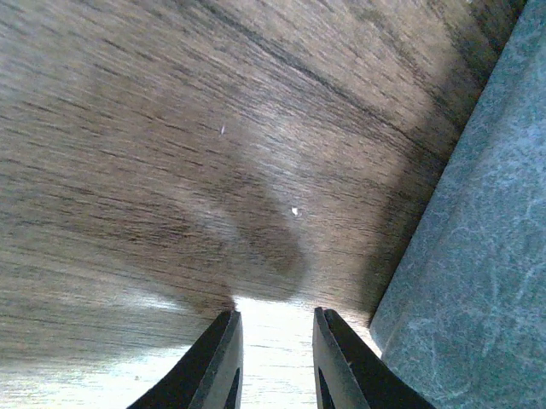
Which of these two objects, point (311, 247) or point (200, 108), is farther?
point (311, 247)

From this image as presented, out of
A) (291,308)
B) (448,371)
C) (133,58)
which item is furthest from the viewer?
(291,308)

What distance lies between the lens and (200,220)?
0.249 ft

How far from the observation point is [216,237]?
3.15 inches

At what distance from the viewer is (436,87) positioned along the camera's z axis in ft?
0.280

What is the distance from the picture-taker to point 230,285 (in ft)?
0.292

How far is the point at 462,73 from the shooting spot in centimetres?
8.7

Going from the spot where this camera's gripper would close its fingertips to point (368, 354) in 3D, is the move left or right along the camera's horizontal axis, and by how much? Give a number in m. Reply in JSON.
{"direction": "right", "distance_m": 0.017}

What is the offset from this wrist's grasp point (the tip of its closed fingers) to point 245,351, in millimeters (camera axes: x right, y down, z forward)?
(-10, 11, 9)

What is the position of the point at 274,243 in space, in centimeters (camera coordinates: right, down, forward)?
(-0.1, 0.9, 8.8)

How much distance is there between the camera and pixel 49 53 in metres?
0.051

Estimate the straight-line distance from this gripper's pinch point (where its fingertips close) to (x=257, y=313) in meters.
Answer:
0.008

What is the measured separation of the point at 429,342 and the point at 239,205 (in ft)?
0.204

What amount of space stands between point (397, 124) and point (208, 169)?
50 millimetres

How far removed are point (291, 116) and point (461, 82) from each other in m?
0.050

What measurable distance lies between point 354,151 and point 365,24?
2.9 cm

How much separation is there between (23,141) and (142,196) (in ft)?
0.071

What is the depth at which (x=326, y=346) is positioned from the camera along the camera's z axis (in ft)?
0.241

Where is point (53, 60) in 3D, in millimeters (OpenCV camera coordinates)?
(-35, -23, 52)

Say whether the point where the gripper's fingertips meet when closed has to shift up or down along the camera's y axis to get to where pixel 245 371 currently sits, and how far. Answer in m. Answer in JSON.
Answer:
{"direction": "down", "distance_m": 0.019}

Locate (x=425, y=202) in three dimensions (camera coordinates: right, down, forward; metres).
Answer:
(0.047, -0.002, 0.105)

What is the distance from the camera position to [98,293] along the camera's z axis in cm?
7.5

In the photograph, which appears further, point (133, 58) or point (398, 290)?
point (398, 290)

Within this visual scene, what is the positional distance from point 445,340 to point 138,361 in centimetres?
8.0

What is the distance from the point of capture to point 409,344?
0.094 m

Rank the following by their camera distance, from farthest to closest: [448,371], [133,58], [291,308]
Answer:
[291,308] → [448,371] → [133,58]

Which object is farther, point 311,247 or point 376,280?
point 376,280
